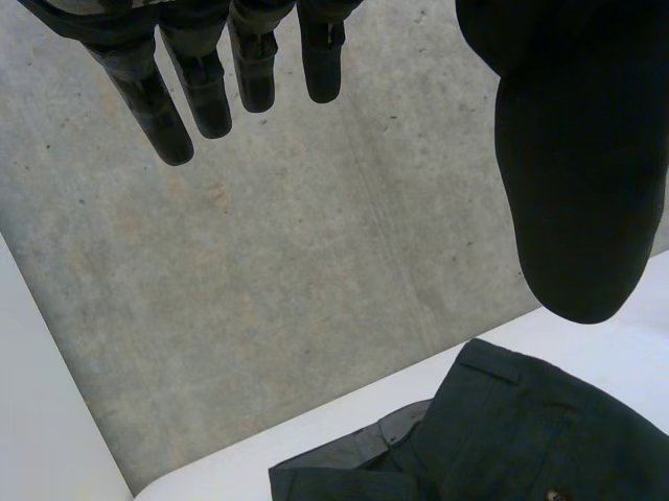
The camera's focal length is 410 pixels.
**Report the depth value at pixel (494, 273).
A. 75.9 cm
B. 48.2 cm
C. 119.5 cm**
A

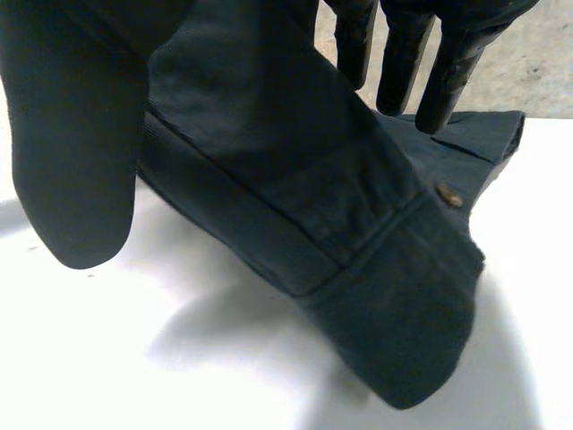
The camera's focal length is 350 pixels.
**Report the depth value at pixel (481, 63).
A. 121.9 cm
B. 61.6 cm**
B

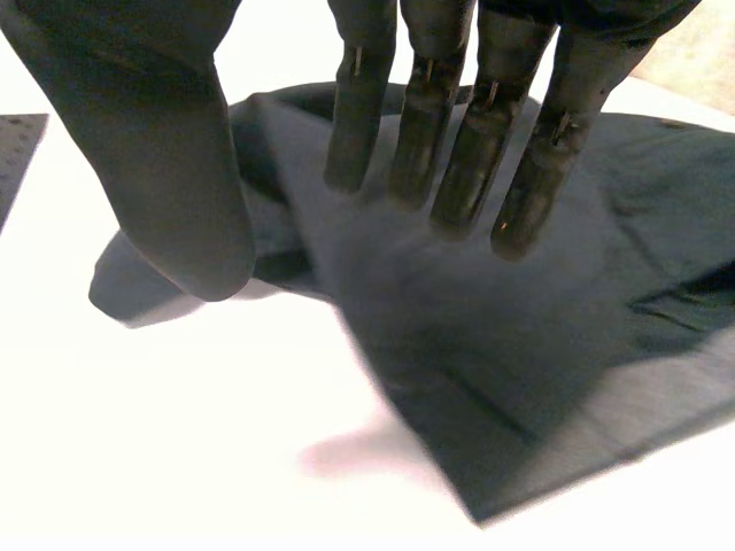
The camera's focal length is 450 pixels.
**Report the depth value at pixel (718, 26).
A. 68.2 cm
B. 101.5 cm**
A

